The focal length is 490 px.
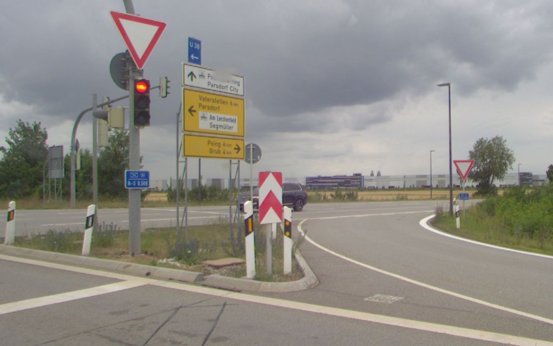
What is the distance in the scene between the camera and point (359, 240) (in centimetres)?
1418

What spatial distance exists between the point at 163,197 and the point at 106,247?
26800 millimetres

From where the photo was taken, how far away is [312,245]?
40.7 feet

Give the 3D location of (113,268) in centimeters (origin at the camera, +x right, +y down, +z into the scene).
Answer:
(-275, 158, 887)

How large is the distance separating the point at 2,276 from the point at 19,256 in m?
2.18

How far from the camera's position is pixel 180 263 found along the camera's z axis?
849 centimetres

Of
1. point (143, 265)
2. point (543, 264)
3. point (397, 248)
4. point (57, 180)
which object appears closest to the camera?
point (143, 265)

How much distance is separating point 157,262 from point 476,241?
11022 mm

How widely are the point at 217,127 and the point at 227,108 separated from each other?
61 cm

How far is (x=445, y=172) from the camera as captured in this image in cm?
2542

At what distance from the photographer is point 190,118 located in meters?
12.8

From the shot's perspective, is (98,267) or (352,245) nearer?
(98,267)

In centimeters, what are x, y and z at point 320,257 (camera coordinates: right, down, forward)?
(91, 165, 992)

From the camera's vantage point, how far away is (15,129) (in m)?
44.2

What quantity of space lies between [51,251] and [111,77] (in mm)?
3505

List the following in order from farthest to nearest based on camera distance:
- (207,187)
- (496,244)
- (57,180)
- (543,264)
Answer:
(207,187) > (57,180) > (496,244) > (543,264)

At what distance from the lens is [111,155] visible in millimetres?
42167

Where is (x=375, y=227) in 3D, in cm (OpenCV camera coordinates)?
(410, 216, 2002)

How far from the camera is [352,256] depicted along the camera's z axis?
1039 cm

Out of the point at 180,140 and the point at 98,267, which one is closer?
the point at 98,267

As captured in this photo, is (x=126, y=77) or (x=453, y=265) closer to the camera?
(x=453, y=265)

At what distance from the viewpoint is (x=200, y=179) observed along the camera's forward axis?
39058mm

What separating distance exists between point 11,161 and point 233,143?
116 ft
